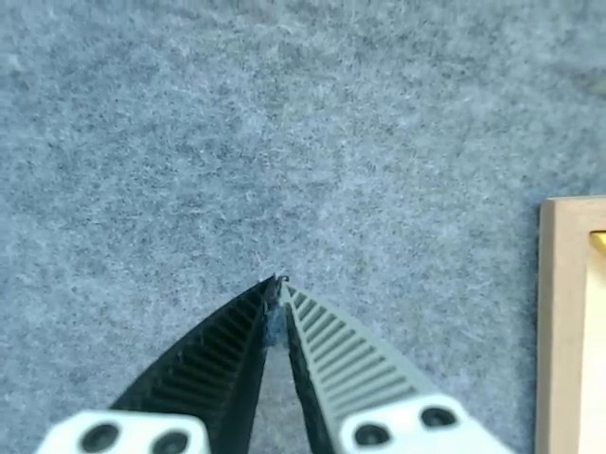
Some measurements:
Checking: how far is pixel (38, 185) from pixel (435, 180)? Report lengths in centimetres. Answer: 13.3 cm.
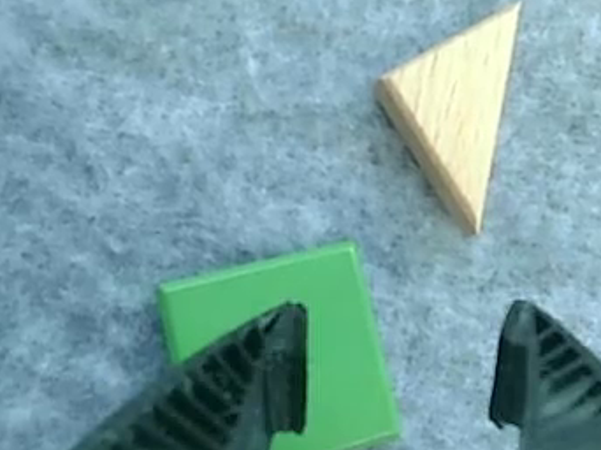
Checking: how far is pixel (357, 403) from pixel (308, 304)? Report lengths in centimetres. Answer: 1.9 cm.
